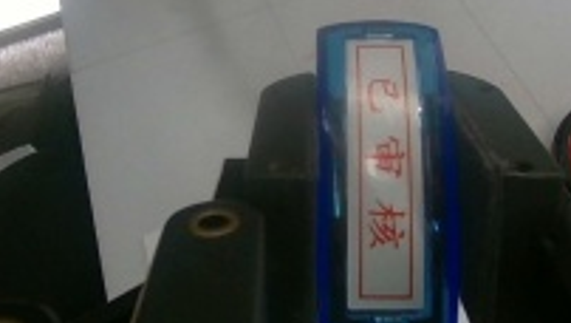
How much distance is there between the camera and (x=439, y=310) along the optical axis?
0.265 ft

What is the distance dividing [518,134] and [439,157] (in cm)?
1.1

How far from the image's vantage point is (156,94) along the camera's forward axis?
0.989 feet

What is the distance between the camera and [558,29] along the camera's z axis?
0.290 meters

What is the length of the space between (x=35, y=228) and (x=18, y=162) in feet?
0.173

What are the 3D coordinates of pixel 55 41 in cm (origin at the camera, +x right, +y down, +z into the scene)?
(-47.6, -25.1, 128.0)

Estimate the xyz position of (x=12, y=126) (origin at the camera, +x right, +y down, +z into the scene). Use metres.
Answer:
(-0.181, -0.025, 0.419)

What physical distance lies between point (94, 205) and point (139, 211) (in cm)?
2.1

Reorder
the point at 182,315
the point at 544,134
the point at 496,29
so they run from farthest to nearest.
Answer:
the point at 496,29
the point at 544,134
the point at 182,315

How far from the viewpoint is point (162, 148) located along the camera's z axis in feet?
0.937

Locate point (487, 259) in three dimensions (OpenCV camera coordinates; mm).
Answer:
(25, 12, 76)

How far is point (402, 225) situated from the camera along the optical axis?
0.079 metres

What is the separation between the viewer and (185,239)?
0.226 feet

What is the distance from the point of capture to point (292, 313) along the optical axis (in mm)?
79

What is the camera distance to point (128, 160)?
0.285 meters

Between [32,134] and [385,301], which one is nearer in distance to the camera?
[385,301]

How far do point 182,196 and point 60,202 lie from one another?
0.069 metres

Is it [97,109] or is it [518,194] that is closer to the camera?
[518,194]

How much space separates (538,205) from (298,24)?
25.3 centimetres

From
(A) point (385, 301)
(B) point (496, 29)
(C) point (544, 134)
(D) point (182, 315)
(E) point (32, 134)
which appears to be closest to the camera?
(D) point (182, 315)

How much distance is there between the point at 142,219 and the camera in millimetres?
269

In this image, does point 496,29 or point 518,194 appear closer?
point 518,194

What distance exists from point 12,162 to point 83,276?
0.315 ft
